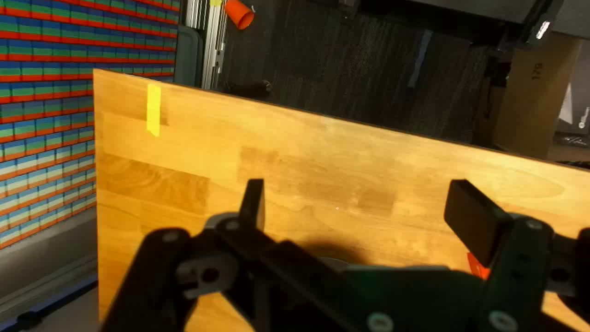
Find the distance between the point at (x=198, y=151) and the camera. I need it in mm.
592 mm

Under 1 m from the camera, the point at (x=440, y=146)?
yes

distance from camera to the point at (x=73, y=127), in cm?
83.9 cm

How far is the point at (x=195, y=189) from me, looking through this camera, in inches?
24.1 in

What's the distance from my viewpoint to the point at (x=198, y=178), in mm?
605 mm

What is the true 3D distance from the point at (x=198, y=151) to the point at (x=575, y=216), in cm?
59.1 cm

